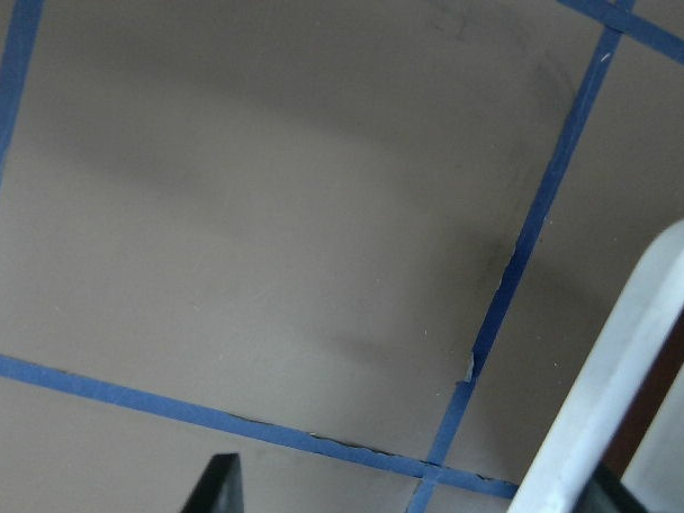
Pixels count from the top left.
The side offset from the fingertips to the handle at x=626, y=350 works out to 2 inches right.
